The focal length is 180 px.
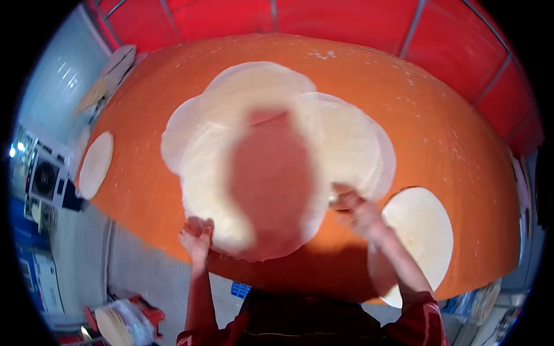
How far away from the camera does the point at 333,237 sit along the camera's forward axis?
43.3 cm

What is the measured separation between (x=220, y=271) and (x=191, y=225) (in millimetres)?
154

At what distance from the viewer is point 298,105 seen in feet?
1.809

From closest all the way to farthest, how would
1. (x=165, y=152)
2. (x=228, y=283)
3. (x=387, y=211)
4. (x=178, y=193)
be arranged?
(x=387, y=211)
(x=178, y=193)
(x=165, y=152)
(x=228, y=283)

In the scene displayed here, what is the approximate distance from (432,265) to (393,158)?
0.400 metres

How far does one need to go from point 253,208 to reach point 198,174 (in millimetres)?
212

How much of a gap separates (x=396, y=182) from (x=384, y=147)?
0.401ft

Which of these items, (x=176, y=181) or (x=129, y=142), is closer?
(x=176, y=181)

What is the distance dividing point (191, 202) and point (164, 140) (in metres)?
0.296

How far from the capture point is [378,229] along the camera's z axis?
302 mm

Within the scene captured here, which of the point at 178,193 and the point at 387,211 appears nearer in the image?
the point at 387,211

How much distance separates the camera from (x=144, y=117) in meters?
0.636

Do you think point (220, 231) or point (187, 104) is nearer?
point (220, 231)

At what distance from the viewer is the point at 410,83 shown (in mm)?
608

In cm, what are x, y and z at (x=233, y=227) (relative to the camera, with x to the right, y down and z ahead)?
(-12.4, 10.9, 45.1)

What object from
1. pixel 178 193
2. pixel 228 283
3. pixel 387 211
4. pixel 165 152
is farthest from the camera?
pixel 228 283

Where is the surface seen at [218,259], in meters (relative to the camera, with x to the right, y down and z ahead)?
(-0.168, 0.200, 0.437)

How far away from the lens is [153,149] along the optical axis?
0.558m

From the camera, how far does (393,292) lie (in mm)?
365

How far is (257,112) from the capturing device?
0.556m

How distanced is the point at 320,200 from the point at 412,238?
0.321 m

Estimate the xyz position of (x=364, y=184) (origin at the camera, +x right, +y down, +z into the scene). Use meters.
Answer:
(0.241, -0.007, 0.468)

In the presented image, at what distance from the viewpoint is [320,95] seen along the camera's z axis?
0.561 metres
